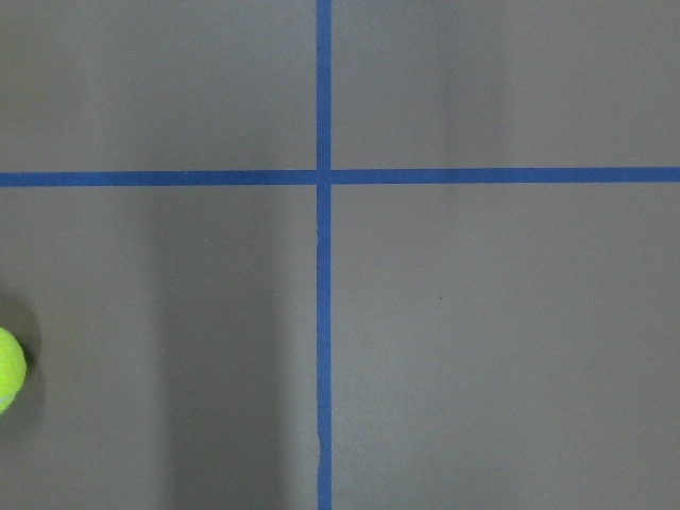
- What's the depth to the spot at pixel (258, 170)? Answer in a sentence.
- The camera is 338 millimeters from the spot at pixel (258, 170).
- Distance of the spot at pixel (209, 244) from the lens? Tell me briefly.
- Depth: 342 millimeters.
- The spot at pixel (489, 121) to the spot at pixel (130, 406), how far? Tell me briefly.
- approx 321 millimeters
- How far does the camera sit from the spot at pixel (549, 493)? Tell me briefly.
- 348 millimeters.
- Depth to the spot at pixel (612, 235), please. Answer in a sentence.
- That's 335 millimeters.
